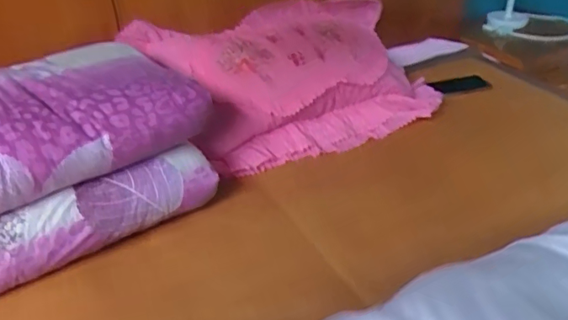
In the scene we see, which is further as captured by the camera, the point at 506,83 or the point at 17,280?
the point at 506,83

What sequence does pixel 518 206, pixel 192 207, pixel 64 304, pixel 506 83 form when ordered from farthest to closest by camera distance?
pixel 506 83
pixel 518 206
pixel 192 207
pixel 64 304

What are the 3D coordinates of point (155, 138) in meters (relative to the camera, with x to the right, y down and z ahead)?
(-0.202, -0.034, 0.799)

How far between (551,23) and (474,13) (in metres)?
0.342

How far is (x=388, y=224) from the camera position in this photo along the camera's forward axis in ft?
2.847

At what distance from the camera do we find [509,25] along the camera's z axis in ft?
5.470

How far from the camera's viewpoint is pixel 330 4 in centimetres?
127.7

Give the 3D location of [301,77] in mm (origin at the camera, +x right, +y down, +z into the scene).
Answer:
(37, -172, 1065)

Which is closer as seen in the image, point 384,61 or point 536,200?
point 536,200

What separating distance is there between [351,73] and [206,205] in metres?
0.423

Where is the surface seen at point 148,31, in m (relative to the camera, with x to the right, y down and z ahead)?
(-0.299, -0.283, 1.117)

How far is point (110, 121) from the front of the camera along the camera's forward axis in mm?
736

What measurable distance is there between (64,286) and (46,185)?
147 mm

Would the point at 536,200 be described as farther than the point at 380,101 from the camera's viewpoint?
No

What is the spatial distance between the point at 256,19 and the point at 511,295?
2.750 feet

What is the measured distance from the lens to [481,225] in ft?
3.094

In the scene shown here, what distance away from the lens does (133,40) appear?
112.2 centimetres

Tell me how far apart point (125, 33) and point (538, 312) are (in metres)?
0.933

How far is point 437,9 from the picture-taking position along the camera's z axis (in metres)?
1.497

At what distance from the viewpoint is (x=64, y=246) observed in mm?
727

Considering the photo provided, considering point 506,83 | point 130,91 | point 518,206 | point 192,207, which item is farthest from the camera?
point 506,83

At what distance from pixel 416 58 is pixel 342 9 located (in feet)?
0.984

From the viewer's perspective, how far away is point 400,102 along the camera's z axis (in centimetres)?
114.9
